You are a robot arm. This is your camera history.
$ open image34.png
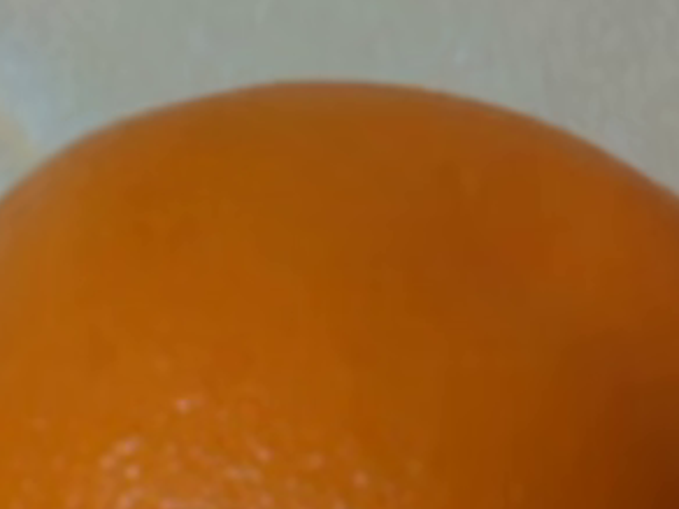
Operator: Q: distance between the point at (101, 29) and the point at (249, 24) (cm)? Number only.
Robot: 2.2
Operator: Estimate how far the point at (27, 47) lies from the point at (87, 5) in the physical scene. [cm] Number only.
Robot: 1.1
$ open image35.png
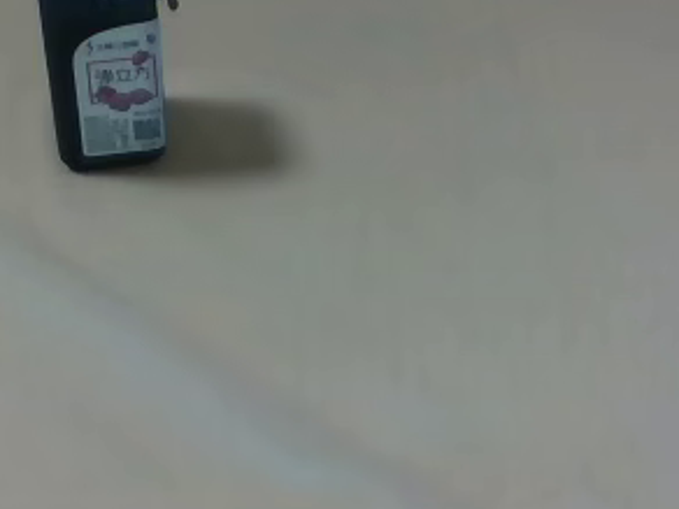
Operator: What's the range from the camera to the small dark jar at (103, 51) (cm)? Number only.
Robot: 50.0
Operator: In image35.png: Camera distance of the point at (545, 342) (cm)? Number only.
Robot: 49.3
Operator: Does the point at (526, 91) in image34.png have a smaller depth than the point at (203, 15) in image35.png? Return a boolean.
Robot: true
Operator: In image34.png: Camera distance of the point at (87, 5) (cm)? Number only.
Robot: 20.1
